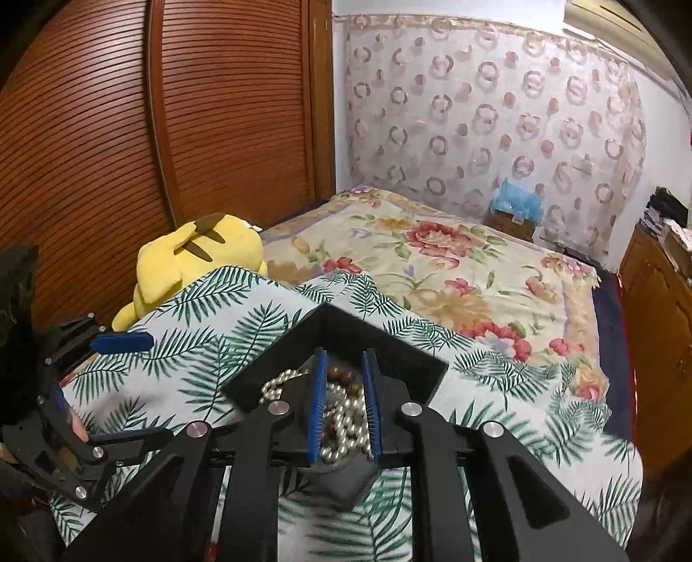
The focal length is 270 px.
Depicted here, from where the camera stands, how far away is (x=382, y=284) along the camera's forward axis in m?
0.79

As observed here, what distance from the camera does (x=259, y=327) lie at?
0.30m

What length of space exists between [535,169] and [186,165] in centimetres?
194.6

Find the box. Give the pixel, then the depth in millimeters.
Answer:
[406, 368], 211 millimeters

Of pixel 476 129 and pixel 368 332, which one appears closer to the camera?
pixel 368 332

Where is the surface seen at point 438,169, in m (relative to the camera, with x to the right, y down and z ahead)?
(0.689, -0.894, 1.724)

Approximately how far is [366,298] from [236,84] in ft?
2.88

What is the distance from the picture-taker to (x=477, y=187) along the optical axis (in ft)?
5.36

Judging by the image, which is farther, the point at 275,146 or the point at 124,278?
the point at 275,146

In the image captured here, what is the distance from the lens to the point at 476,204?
1.70 metres

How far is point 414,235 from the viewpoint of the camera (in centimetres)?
105.1

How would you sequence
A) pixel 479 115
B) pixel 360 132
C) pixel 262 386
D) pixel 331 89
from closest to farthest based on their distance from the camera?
pixel 262 386 < pixel 479 115 < pixel 331 89 < pixel 360 132

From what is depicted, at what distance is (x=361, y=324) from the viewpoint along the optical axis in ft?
0.75

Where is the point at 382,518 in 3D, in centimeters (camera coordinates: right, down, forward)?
(2.8, 16.9, 14.3)

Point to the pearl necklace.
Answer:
(346, 425)

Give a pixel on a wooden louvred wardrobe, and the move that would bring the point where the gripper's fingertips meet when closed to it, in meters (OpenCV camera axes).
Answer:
[172,129], offset (-0.530, -0.535, 0.448)

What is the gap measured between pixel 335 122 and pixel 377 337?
215.6 centimetres

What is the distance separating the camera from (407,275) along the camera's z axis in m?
0.84

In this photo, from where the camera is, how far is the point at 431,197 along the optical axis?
1881 millimetres
